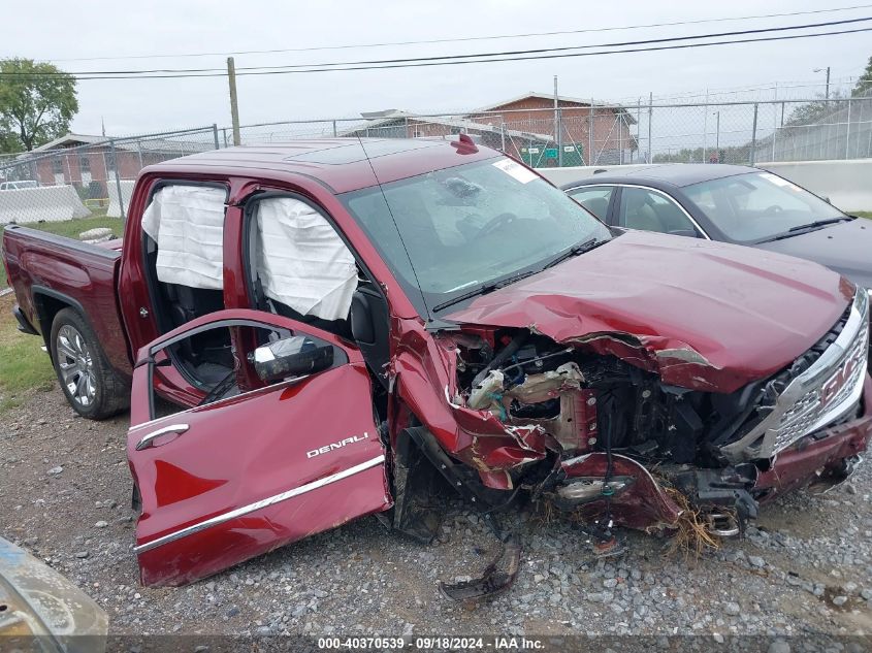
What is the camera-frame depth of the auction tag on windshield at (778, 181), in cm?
690.8
